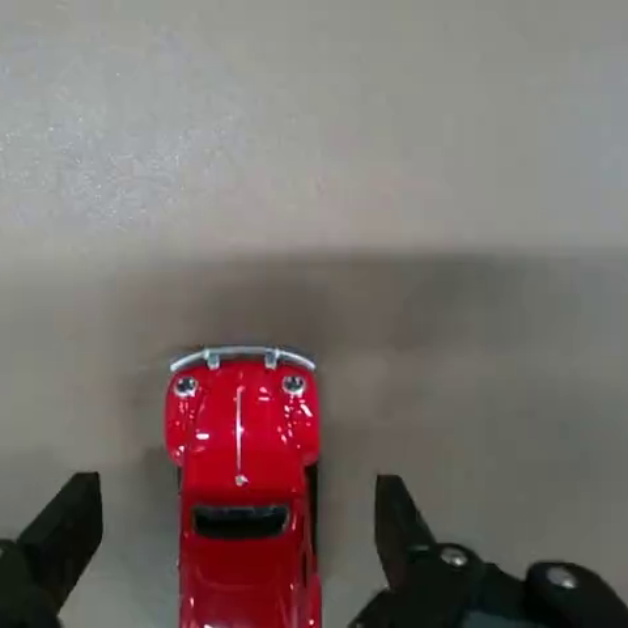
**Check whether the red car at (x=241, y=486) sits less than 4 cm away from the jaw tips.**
Yes.

